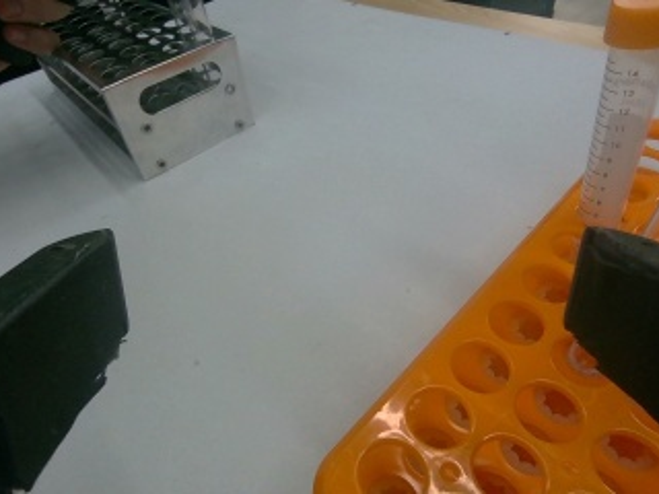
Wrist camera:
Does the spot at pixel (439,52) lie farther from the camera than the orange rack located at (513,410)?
Yes.
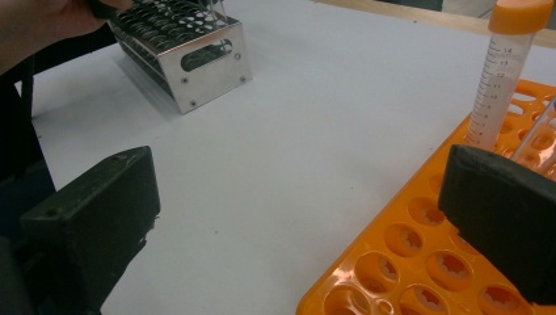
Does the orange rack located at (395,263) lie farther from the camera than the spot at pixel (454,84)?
No.
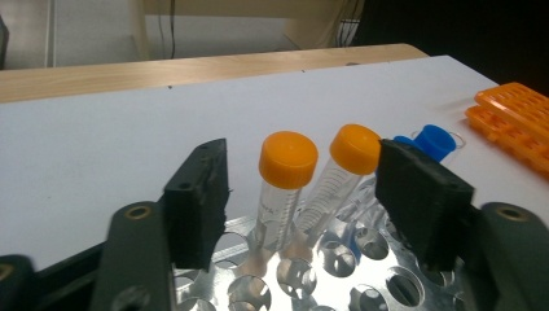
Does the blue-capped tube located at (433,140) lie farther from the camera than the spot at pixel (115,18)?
No.
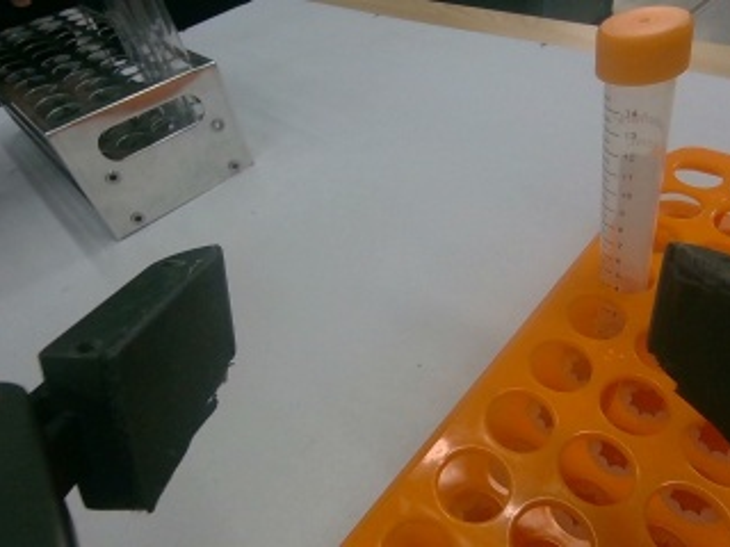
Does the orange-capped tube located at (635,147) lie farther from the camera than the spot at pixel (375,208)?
No.
